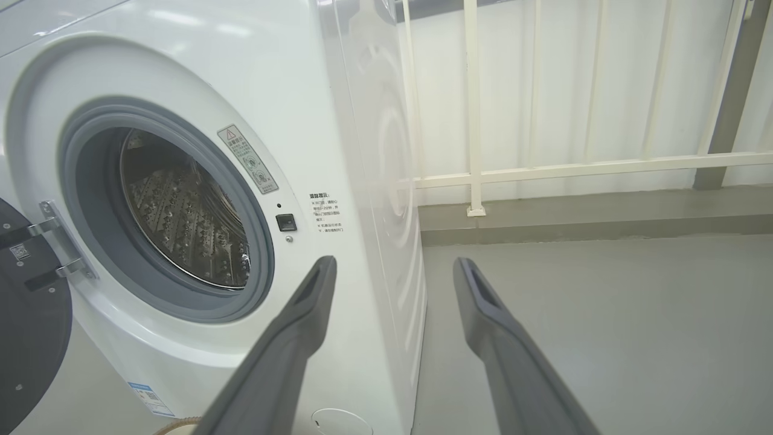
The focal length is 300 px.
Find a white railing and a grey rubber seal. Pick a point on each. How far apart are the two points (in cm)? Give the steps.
White railing: at (702, 159), depth: about 98.9 cm
Grey rubber seal: at (176, 293), depth: about 50.8 cm
Offset across the image: about 151.9 cm
Depth offset = 98.9 - 50.8 = 48.1 cm
Straight-line distance = sqrt(offset across the image^2 + depth offset^2) = sqrt(151.9^2 + 48.1^2) = 159.3 cm
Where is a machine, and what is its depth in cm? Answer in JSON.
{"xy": [205, 148], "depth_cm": 33.5}
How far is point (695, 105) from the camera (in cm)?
95.2
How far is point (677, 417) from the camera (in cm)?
50.7
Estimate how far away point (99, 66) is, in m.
0.32
